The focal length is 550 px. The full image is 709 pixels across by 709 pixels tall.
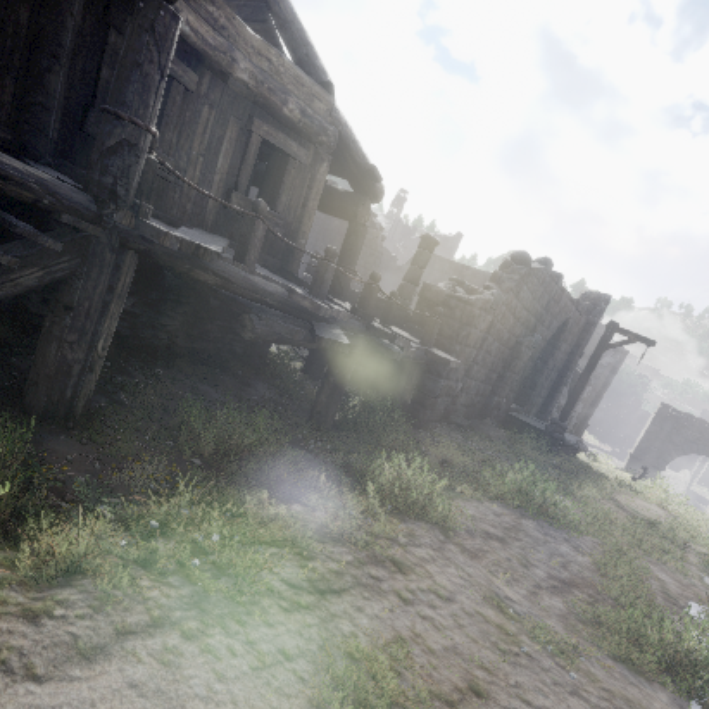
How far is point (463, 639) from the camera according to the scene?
14.0 feet

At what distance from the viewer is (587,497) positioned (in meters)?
12.0

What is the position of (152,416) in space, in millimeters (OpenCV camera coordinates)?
(-2423, 770, 6520)

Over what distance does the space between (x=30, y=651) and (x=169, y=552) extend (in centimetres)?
142

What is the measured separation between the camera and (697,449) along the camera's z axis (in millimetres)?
34150

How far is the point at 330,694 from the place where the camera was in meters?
2.99

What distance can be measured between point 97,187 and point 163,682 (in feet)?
14.1

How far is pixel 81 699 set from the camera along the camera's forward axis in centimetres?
231

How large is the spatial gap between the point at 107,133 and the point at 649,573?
30.3ft

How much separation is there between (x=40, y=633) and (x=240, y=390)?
22.4ft

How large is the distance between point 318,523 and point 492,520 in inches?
132

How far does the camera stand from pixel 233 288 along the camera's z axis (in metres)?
6.65

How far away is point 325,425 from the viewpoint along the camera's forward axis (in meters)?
9.45

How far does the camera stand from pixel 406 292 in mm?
16935

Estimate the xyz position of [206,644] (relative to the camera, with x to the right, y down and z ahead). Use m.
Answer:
(-0.86, 1.69, 3.01)

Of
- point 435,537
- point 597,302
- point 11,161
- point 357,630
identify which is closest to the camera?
point 357,630

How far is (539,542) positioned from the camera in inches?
298

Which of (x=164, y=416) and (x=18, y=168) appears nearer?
(x=18, y=168)

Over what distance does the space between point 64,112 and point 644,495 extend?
56.1 feet

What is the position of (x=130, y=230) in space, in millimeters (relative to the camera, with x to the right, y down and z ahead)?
(-2126, -1141, 5363)

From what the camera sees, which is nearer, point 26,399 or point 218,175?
point 26,399

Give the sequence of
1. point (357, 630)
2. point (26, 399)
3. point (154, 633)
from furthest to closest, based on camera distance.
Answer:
point (26, 399)
point (357, 630)
point (154, 633)

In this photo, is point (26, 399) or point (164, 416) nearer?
point (26, 399)
